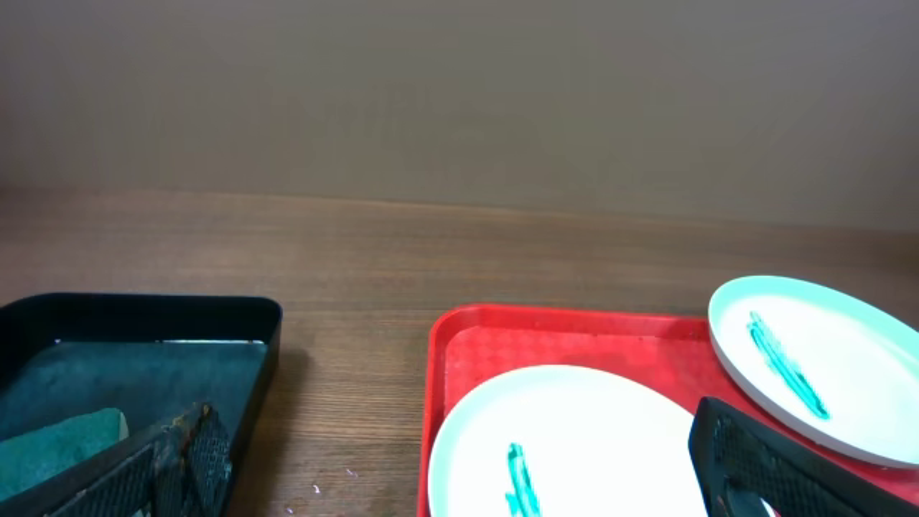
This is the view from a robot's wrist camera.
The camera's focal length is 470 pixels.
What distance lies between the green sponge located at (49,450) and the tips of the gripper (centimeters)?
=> I'd put it at 25.2 centimeters.
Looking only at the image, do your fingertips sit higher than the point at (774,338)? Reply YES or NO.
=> NO.
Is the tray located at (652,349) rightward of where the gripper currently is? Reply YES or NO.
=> YES.
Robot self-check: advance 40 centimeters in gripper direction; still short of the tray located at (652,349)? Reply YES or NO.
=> NO.
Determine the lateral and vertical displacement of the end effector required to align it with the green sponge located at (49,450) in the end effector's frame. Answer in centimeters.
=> Move 20.4 centimeters left and 11.4 centimeters down.
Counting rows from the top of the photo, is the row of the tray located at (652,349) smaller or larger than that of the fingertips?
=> The row number is smaller for the tray located at (652,349).
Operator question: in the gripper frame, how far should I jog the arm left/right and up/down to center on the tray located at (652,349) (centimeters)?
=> Move the gripper 16.0 centimeters right and 16.5 centimeters down.
